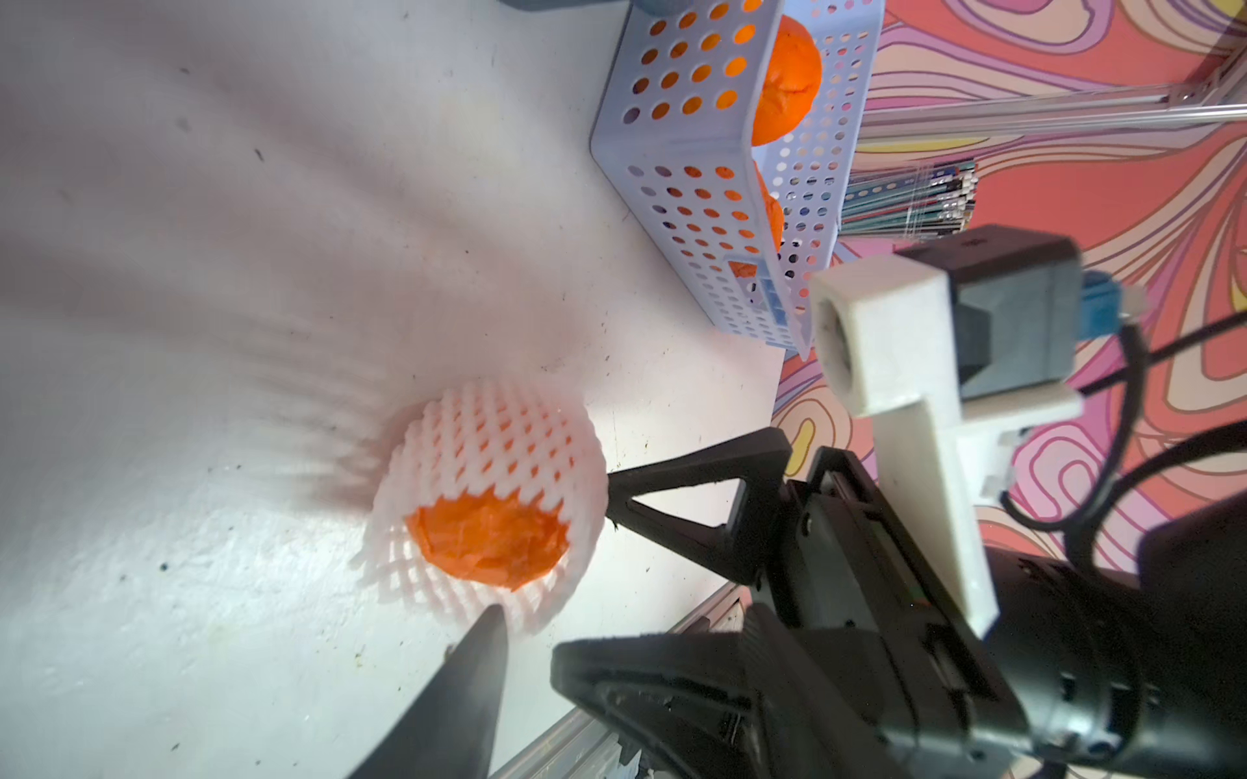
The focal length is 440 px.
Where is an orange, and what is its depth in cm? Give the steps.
Pixel: (495, 542)
Edges: (408, 516), (563, 553)
Size in pixels = √((563 − 408)² + (553 − 516)²) = 159 px
Real size ≈ 4.7 cm
Depth = focal length × real size ÷ size in pixels = 440 × 4.7 ÷ 159 = 13.0 cm
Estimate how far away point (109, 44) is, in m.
0.083
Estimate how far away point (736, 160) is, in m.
0.172
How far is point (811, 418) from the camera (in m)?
0.711
